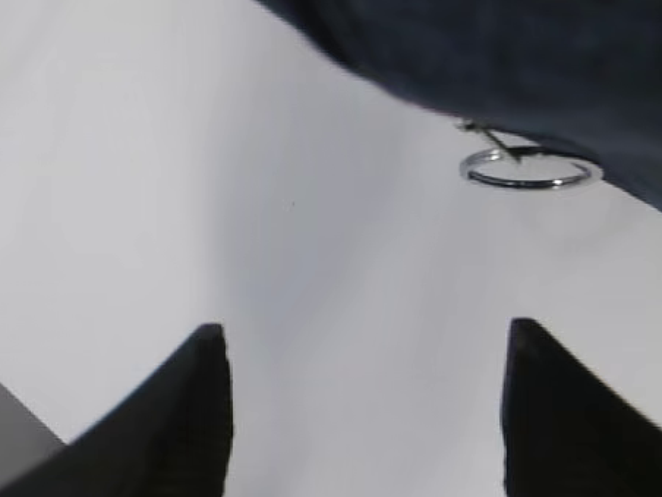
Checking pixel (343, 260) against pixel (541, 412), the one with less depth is pixel (541, 412).
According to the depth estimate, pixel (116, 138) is 38.1 cm from the camera.
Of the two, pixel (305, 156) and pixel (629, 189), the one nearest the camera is pixel (629, 189).
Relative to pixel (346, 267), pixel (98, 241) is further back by 9.5 cm.
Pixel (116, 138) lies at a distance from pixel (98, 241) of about 5.4 cm.
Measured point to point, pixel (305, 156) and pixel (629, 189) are 13.3 cm apart.
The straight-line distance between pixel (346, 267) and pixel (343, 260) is 0.3 cm.
